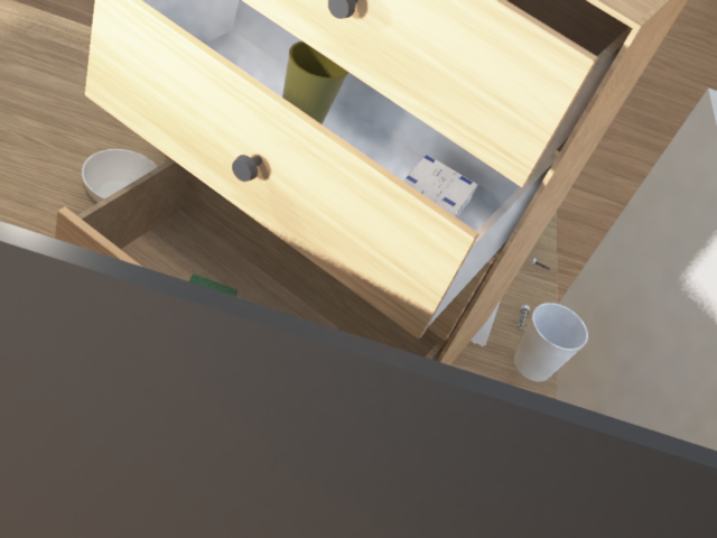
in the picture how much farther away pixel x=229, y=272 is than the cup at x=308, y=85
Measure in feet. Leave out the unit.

1.0

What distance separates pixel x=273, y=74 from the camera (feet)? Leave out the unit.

3.8

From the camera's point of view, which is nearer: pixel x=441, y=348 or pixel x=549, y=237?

pixel x=441, y=348

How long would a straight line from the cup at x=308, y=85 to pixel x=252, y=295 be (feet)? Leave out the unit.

1.3

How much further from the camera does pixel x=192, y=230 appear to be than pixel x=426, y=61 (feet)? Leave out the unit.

1.6

